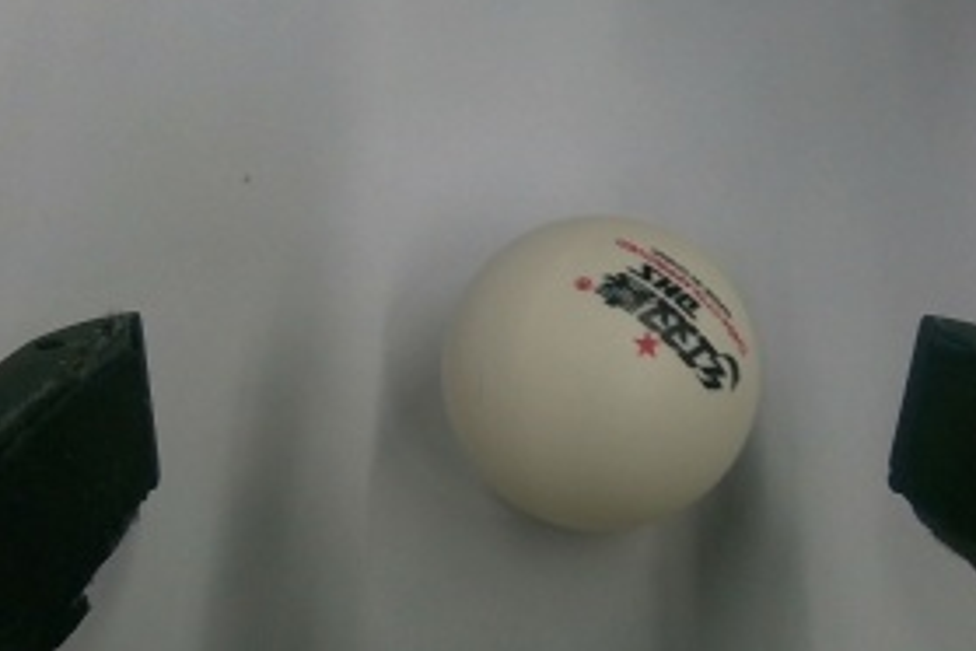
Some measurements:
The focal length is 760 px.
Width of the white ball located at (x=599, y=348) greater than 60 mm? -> no
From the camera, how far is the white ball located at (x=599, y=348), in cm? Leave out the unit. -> 8.3
